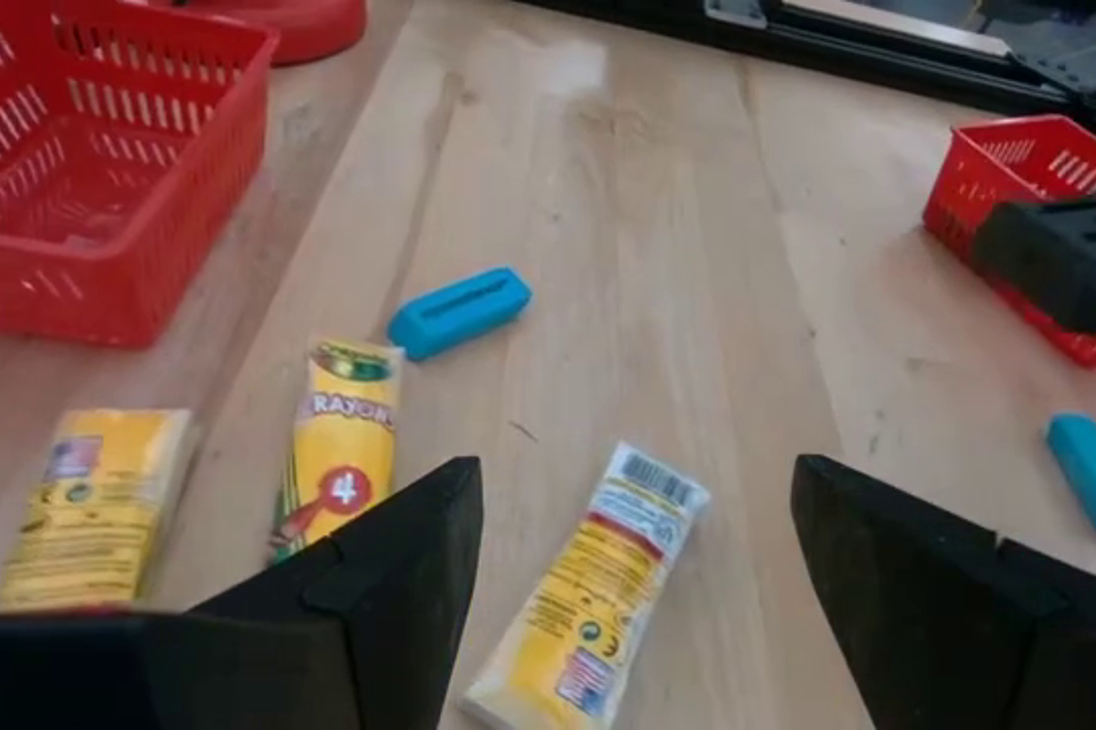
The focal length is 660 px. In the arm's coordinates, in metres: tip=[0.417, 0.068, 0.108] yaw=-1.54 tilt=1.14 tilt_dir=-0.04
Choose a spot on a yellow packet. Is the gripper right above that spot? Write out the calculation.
Yellow packet: pixel (601, 578)
Spot straight below the gripper: (556, 675)
Offset right in the image ≈ 0.012 m
Offset up in the image ≈ 0.027 m
Image right, in the arm's axes = (cos(yaw), sin(yaw)) = (cos(-1.54), sin(-1.54)) = (0.031, -1.000)
Image up, in the arm's axes = (-sin(yaw), cos(yaw)) = (1.000, 0.031)
Move = offset right × image right + offset up × image up = 0.012 × (0.031, -1.000) + 0.027 × (1.000, 0.031) = (0.027, -0.011) m
New position = tip + move = (0.417, 0.068) + (0.027, -0.011) = (0.444, 0.057) m
Length of the move = √(0.027² + (-0.011)²) = 0.029 m
Lined up (within 0.02 m)? 0.029 ≥ 0.02, so no
